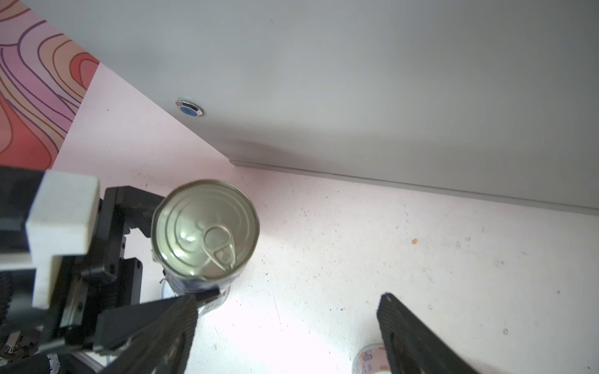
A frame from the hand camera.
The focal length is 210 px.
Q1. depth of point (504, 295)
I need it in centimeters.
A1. 25.2

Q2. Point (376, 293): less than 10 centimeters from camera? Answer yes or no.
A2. no

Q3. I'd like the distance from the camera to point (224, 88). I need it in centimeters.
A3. 16.7

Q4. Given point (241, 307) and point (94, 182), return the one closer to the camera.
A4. point (94, 182)

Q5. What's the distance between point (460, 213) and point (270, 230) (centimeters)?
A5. 27.0

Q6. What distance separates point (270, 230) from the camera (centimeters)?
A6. 34.1

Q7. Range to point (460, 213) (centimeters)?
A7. 28.2

